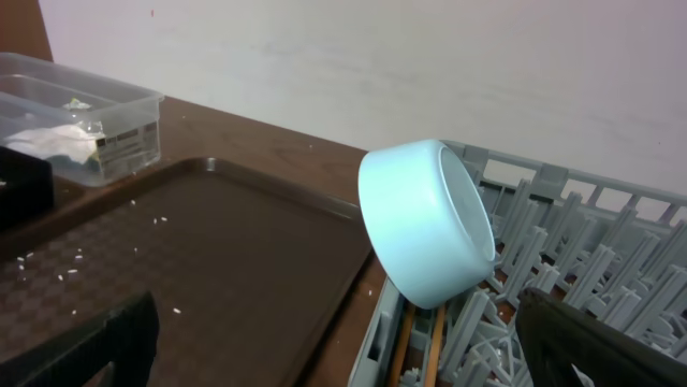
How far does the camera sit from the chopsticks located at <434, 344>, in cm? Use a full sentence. The z-distance from the camera to the chopsticks located at <434, 344> is 25.5 cm.
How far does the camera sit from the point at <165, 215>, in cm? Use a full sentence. The z-distance from the camera to the point at <165, 215> is 39.6 cm.
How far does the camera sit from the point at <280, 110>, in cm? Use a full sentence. The z-distance from the camera to the point at <280, 110> is 68.1 cm.
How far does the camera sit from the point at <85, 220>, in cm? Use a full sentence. The z-distance from the camera to the point at <85, 220> is 37.0 cm.
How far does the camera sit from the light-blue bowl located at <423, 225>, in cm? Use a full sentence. The z-distance from the camera to the light-blue bowl located at <423, 225> is 19.8 cm.
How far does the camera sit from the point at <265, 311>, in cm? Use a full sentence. The z-distance from the camera to the point at <265, 311> is 30.1 cm.
